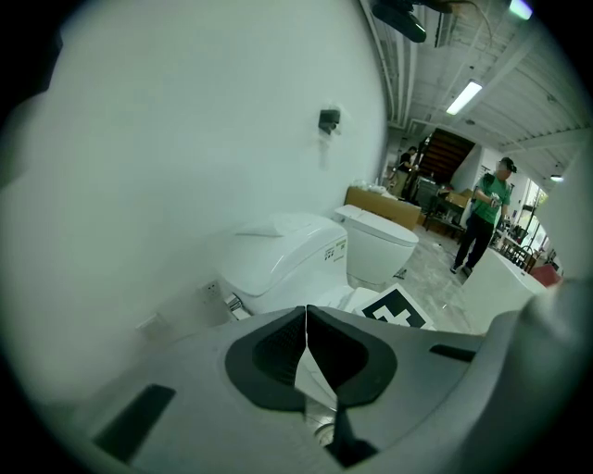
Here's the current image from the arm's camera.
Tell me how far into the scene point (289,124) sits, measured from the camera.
490 millimeters

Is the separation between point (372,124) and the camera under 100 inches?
yep

